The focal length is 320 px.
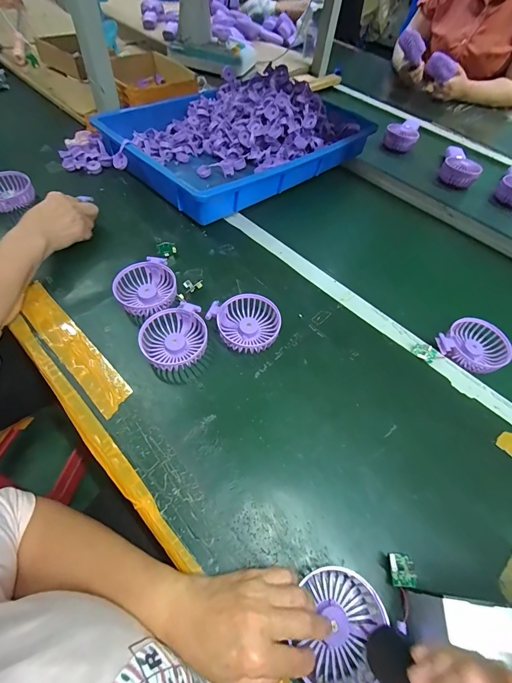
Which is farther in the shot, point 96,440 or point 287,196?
point 287,196

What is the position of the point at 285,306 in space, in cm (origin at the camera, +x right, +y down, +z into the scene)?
(4.7, -5.6, 51.0)

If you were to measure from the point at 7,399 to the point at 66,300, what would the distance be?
21.9 cm

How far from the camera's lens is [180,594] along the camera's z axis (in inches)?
11.42

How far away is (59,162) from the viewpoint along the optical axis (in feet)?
2.250

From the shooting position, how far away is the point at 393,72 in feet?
3.899

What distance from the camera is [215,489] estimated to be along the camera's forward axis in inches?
14.38

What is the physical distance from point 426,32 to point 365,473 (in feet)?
4.987

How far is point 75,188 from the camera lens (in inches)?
26.00

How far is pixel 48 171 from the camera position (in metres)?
0.677

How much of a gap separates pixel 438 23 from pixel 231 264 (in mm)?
1266

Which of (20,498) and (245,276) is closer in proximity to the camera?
(20,498)

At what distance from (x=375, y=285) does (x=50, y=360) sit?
0.731 metres

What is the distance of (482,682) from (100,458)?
0.366 m

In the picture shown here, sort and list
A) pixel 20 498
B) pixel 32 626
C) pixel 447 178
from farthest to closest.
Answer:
pixel 447 178
pixel 20 498
pixel 32 626

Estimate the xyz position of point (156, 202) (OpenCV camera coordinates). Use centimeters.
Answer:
(-19.5, -27.2, 63.3)

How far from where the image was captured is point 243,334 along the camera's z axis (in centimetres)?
47.0

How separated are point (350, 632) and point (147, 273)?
500 millimetres

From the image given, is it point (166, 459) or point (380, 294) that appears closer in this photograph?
point (166, 459)

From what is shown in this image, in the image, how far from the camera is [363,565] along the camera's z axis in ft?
1.102

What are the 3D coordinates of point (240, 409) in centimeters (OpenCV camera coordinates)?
(-2.0, 8.8, 41.9)

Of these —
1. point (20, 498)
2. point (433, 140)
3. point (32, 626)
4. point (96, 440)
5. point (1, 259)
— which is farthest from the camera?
point (433, 140)

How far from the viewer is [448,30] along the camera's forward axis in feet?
3.520
